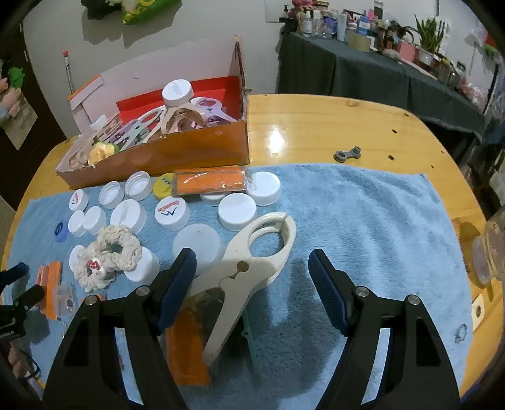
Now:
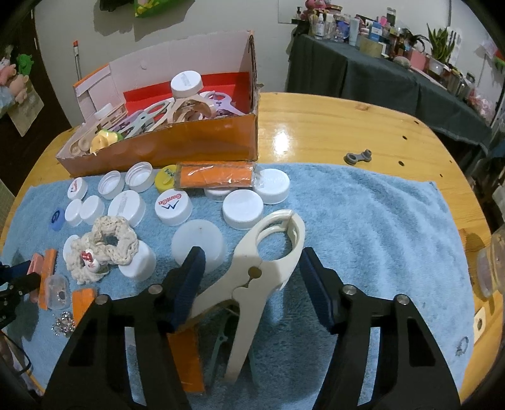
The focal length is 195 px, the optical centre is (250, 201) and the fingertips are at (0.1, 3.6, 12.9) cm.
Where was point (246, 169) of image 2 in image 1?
[238, 174]
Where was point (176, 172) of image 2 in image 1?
[173, 180]
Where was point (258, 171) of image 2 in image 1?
[249, 174]
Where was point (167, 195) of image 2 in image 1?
[165, 202]
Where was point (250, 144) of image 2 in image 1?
[241, 149]
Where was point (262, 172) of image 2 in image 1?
[253, 175]
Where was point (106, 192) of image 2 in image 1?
[107, 203]
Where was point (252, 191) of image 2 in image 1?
[245, 194]
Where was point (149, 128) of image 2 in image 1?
[144, 137]
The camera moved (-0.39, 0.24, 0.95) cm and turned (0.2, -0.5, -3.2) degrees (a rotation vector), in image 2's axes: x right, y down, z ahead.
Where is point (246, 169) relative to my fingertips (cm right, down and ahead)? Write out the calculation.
Match in image 1: (238, 174)
Lens distortion: small
Corrected for the turn = (238, 174) rotated by (-0.2, 0.5, 3.2) degrees = (241, 174)
Parallax in x = 241 - 246 = -5 px, too small to triangulate
Depth by eye ≈ 15.1 cm
Right of the camera = (x - centre x) · depth / focal length = (246 - 250) · 15.1 / 195 = -0.3 cm
Down from the camera = (y - centre y) · depth / focal length = (169 - 201) · 15.1 / 195 = -2.5 cm
From the fingertips = (right, down, depth) - fingertips = (-0.3, -2.5, 15.1) - (0.1, 3.6, 12.9) = (-0.4, -6.1, 2.2) cm
Between the fingers? no
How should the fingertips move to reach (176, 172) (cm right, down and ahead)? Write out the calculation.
Match in image 1: (173, 180)
Lens distortion: small
Corrected for the turn = (173, 180) rotated by (-0.2, 0.5, 3.2) degrees = (176, 177)
Parallax in y = 177 - 172 = 5 px, too small to triangulate
Depth by eye ≈ 15.0 cm
Right of the camera ≈ -6.0 cm
Down from the camera ≈ -2.3 cm
From the fingertips = (right, down, depth) - fingertips = (-6.0, -2.3, 15.0) - (0.1, 3.6, 12.9) = (-6.1, -5.9, 2.1) cm
Between the fingers? no
